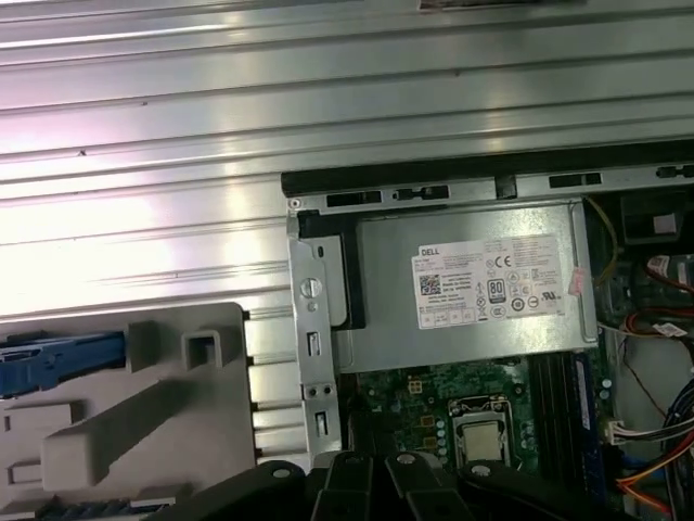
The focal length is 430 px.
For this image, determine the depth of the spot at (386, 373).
roughly 0.359 meters
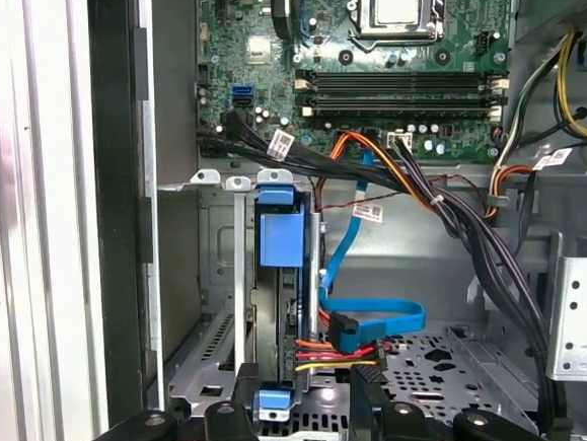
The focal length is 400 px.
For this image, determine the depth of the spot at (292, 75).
roughly 0.327 meters
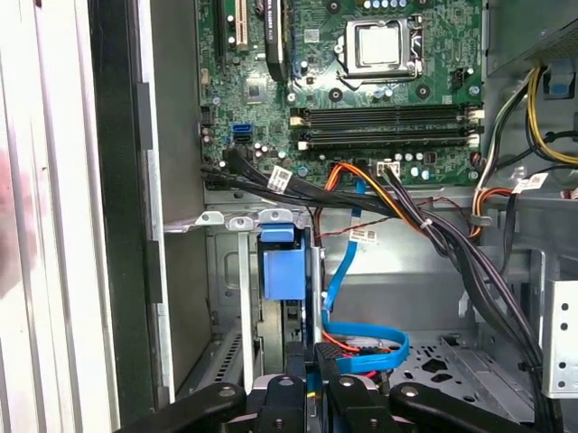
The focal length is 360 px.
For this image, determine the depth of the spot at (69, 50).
roughly 0.345 meters
